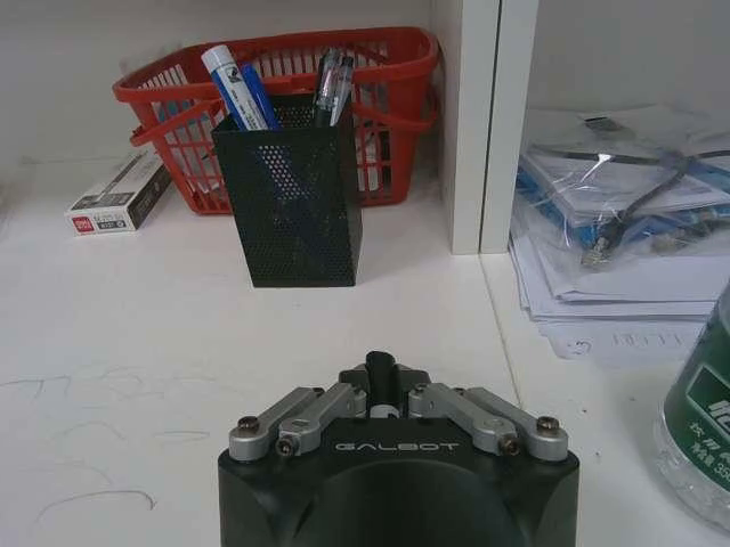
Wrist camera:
1. i need the depth for the green-labelled bottle at pixel x=702, y=439
[metres] Leave out the unit.
0.15
2. Estimate the camera's range to point x=107, y=421. [metres] Leave out the unit.
0.23
3. For this image, determine the depth of the red basket at pixel x=382, y=103. [metres] Leave out the unit.
0.32
4. what depth is point x=154, y=407 at
[metres] Leave out the unit.
0.23
